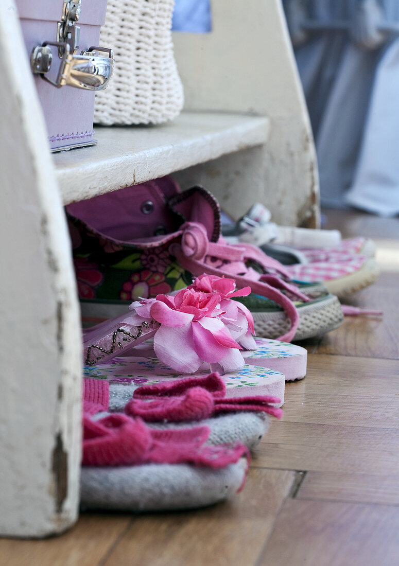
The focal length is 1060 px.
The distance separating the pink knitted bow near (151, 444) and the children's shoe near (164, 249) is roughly 25 cm.
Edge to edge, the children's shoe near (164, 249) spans 8 cm.
